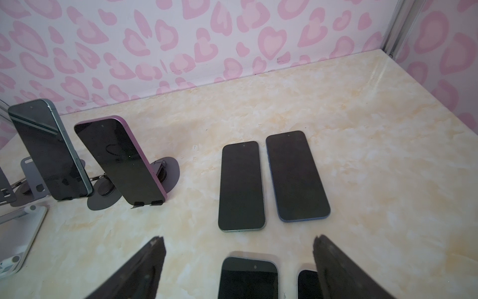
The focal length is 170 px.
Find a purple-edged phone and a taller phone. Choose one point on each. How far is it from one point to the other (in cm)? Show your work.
Purple-edged phone: at (105, 134), depth ~ 21.5 cm
Taller phone: at (301, 197), depth ~ 24.4 cm
Offset across the image ~ 27.6 cm
Depth offset = 24.4 - 21.5 = 2.9 cm
Total distance = sqrt(offset across the image**2 + depth offset**2) = sqrt(27.6**2 + 2.9**2) = 27.8 cm
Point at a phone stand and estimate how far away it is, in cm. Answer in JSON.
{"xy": [105, 196], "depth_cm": 32.5}
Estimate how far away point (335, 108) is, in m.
0.34
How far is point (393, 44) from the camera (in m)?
0.41
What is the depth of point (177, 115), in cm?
42.9
